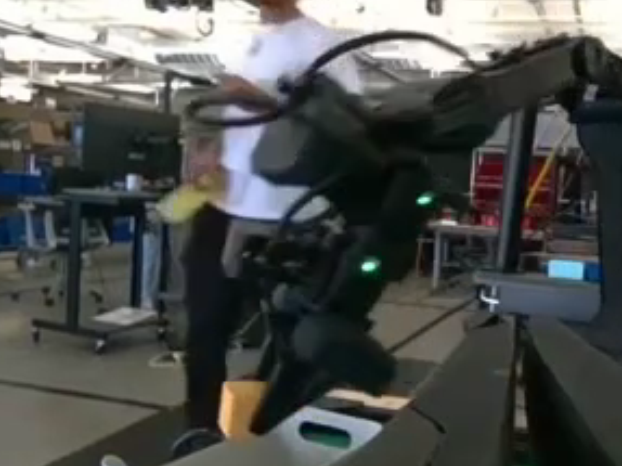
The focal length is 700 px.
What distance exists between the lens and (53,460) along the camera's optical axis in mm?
2472

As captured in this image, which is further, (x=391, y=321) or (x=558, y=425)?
(x=391, y=321)

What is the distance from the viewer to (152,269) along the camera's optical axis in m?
4.239

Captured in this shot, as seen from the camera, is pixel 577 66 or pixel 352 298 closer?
pixel 352 298

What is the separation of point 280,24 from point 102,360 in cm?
201.0

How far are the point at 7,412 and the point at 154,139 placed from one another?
1903 mm

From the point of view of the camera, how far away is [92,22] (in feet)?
17.244

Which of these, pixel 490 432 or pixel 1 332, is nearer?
pixel 490 432

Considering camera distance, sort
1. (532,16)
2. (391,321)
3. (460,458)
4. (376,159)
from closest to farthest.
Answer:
(460,458) → (376,159) → (391,321) → (532,16)

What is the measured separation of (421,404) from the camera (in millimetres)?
75

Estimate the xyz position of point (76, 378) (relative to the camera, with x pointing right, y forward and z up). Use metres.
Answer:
(-0.948, 3.195, -0.606)

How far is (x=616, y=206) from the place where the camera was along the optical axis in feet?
2.104

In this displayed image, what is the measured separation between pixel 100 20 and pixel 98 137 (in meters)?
1.465

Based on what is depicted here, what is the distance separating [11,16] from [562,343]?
19.278 ft

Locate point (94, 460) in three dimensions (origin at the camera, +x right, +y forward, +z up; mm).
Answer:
(-677, 2454, -734)

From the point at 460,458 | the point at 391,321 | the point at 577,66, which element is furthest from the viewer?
the point at 391,321

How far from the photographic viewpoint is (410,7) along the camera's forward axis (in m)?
4.602

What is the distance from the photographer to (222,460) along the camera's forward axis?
0.476 m

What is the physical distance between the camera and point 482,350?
8.8 cm

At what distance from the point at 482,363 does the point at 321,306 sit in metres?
0.392

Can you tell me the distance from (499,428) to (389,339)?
348.8 centimetres

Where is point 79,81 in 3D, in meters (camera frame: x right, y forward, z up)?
(-1.607, 5.423, 1.087)

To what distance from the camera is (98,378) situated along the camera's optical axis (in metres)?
3.183
